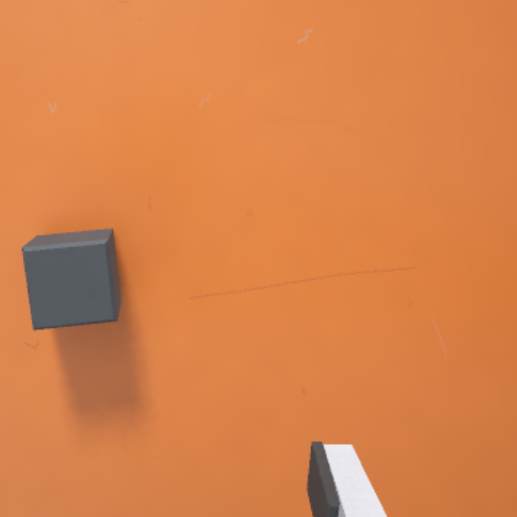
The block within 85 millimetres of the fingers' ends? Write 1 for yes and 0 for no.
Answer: 1
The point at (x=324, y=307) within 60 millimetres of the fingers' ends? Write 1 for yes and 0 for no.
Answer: 0
